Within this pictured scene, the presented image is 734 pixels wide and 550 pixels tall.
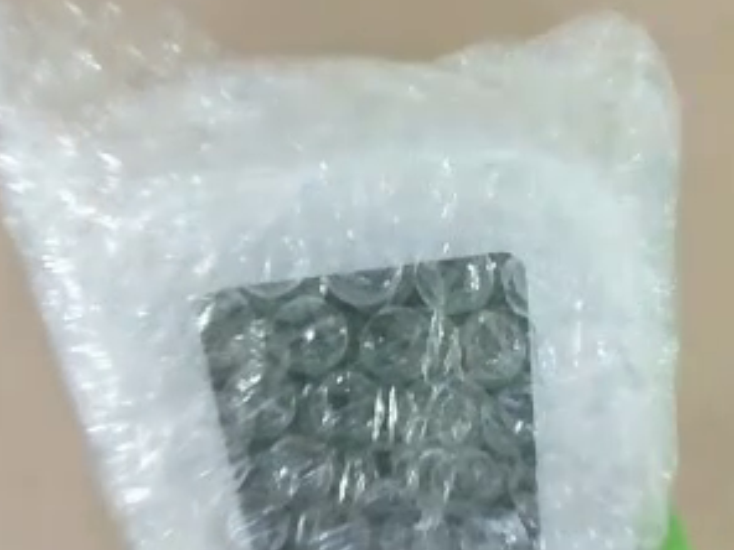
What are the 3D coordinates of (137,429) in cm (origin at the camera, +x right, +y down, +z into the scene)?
(-2.8, 1.9, 10.7)

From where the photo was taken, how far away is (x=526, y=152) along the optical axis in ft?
0.324

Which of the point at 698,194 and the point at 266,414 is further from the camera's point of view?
the point at 698,194

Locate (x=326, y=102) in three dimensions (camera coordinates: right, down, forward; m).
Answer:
(-0.005, -0.021, 0.108)

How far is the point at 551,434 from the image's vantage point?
0.349 feet

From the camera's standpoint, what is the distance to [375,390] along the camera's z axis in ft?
0.344

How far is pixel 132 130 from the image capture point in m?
0.105

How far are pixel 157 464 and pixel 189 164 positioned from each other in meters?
0.037

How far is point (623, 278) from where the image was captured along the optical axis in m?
0.101

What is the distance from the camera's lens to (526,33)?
43.9 centimetres

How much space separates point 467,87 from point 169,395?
52 mm

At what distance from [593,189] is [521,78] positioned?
0.79 inches

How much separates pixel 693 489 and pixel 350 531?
0.479m

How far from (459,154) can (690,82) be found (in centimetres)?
38.6

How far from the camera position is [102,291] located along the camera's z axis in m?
0.102

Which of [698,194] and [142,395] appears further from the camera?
[698,194]

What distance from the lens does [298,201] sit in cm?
9.9

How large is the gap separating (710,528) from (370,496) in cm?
50.5

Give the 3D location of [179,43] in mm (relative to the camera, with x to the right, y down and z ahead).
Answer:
(-98, -120, 452)

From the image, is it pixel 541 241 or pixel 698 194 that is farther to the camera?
pixel 698 194

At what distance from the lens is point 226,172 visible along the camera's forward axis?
9.9cm
